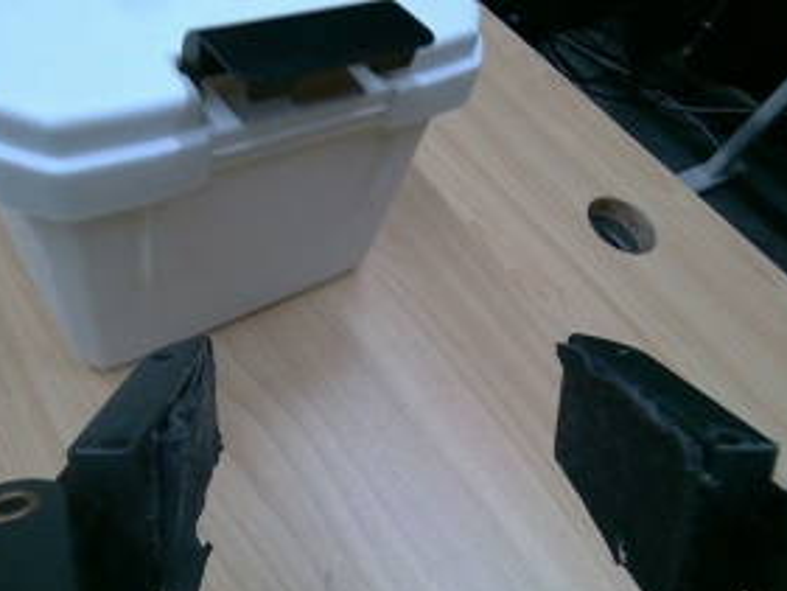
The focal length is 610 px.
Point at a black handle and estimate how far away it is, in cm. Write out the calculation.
Location: (281, 49)
Edges: (186, 70), (430, 32)
Apparent size = sqrt((430 - 186)**2 + (70 - 32)**2) = 247 px
True size ~ 7.1 cm
Depth = focal length * true size / apparent size = 610 * 7.1 / 247 = 17.5 cm
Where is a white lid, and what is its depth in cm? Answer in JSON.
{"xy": [71, 99], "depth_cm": 15.0}
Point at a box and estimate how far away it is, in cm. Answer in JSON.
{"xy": [189, 133], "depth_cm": 16.7}
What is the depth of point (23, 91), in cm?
14.9
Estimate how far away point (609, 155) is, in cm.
43.2
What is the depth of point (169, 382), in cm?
8.5
